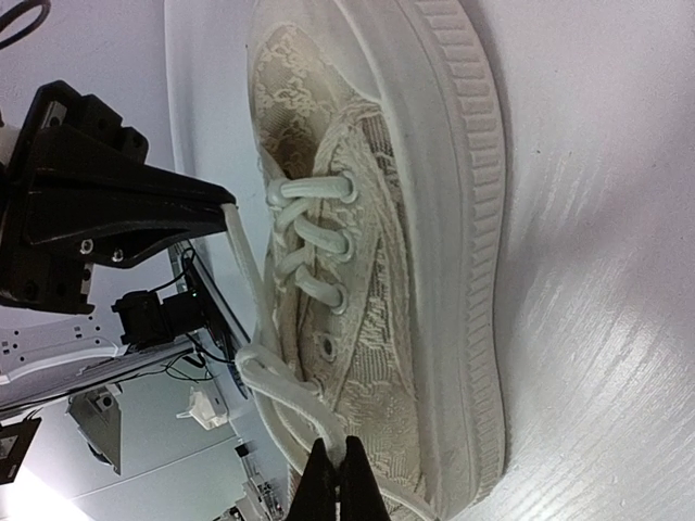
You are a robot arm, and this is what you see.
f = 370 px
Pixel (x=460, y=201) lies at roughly 9.6 cm from the camera.
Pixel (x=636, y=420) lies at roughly 8.5 cm from the camera.
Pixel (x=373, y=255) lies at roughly 9.5 cm from the camera.
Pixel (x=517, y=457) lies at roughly 13.4 cm from the camera.
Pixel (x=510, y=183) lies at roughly 10.8 cm from the camera.
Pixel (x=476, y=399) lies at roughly 12.6 cm from the camera.
